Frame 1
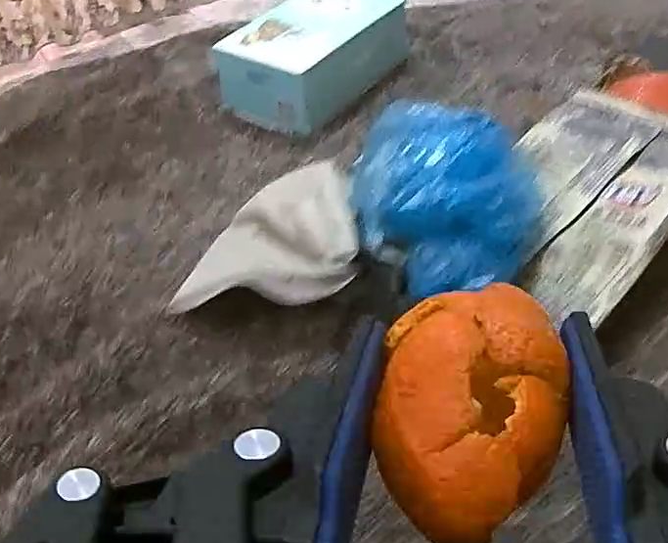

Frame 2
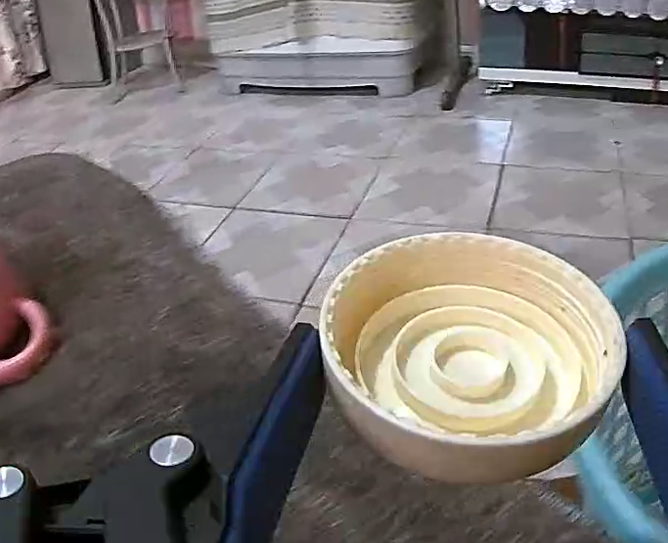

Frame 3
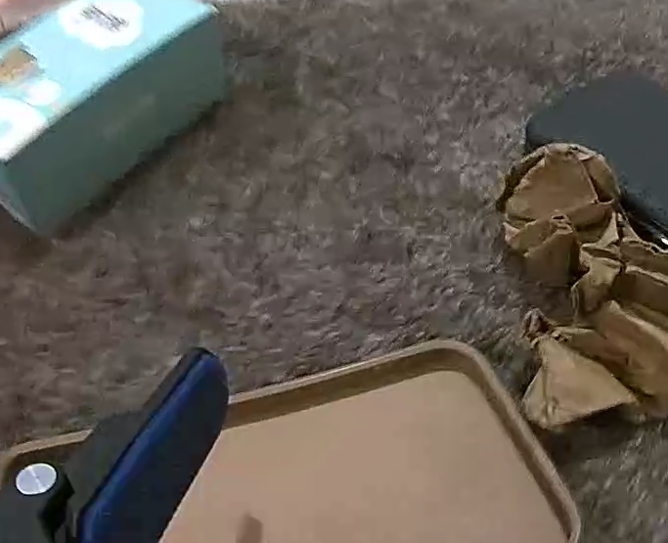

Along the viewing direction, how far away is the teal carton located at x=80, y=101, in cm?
19.7 cm

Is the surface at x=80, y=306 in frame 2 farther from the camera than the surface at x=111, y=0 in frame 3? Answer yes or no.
yes

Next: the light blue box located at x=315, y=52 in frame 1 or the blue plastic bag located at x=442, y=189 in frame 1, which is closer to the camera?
the blue plastic bag

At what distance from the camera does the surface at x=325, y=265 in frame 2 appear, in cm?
122.5 cm

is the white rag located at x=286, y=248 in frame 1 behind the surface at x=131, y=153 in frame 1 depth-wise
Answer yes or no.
no

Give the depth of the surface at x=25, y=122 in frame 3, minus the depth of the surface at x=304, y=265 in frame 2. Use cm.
-104.6 cm

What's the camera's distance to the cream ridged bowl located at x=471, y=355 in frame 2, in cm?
11.5 cm

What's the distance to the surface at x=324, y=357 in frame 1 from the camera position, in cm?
22.0 cm

